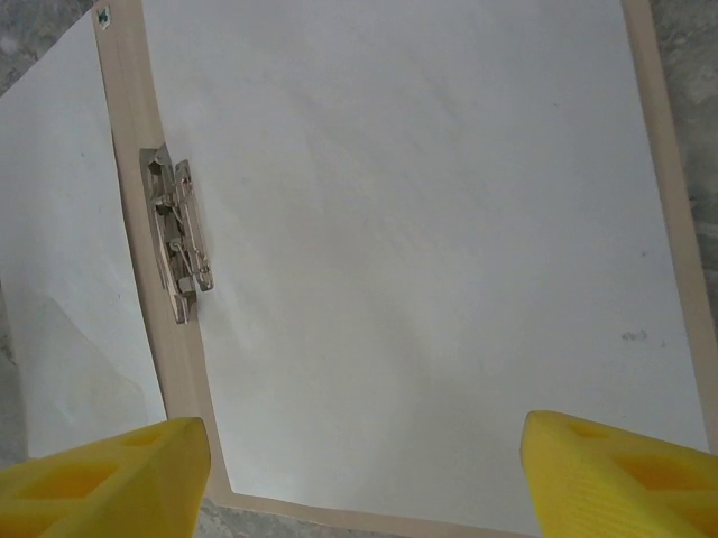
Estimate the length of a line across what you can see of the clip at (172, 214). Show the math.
Real size ≈ 9.2 cm
Endpoints: (159, 148), (191, 305)
Size in the image = √((191 - 159)² + (305 - 148)²) = 160 px
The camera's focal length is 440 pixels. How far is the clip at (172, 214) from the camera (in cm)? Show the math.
Distance from the camera = focal length · real size / size in the image = 440 · 9.2 / 160 = 25.3 cm
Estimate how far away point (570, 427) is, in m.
0.081
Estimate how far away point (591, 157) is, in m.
0.136
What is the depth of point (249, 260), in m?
0.220
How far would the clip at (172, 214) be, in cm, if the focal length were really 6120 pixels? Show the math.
Distance from the camera = focal length · real size / size in the image = 6120 · 9.2 / 160 = 351.9 cm
